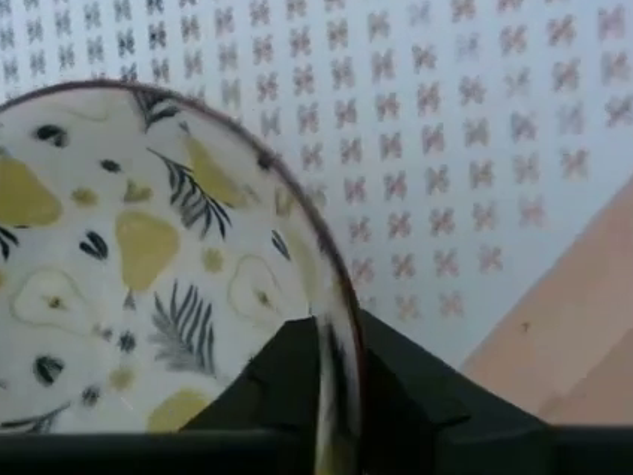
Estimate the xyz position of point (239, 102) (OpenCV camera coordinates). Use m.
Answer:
(-0.024, -0.042, 0.148)

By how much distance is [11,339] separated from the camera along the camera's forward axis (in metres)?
0.136

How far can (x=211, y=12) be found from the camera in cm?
14.9

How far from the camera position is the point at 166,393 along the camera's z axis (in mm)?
139

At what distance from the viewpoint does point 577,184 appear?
0.130 m

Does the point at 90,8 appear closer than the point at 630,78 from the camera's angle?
No

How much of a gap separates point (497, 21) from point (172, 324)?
0.124 m

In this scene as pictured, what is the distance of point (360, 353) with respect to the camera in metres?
0.087

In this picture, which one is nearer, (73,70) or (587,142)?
(587,142)

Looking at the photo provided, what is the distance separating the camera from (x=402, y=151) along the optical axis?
13.8 cm

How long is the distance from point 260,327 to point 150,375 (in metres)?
0.040

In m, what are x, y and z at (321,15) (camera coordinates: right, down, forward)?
(0.001, -0.065, 0.142)

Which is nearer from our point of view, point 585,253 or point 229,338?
point 229,338

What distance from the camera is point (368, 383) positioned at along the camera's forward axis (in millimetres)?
84

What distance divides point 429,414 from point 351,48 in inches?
4.33

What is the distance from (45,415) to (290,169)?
103 mm

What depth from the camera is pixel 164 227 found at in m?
0.137
